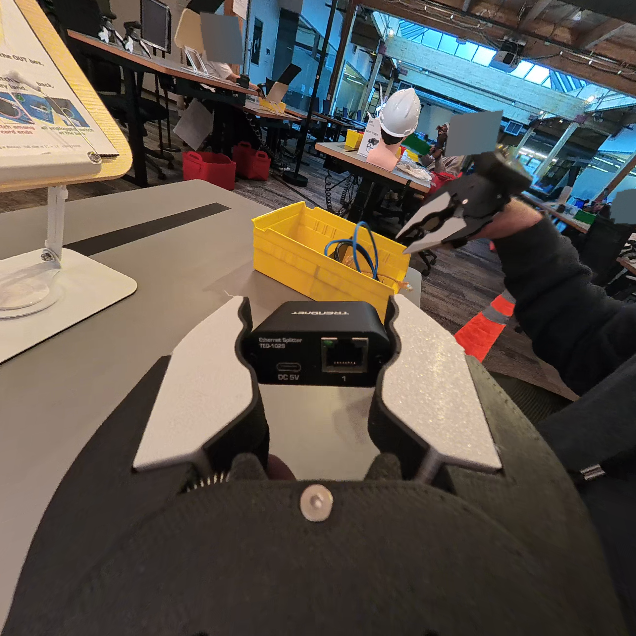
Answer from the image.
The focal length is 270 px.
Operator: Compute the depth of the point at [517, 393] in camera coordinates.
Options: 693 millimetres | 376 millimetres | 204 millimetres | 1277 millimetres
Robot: 376 millimetres
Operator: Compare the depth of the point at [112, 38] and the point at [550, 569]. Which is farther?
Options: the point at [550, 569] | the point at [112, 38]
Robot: the point at [112, 38]
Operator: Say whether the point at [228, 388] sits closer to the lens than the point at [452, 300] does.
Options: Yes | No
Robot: Yes
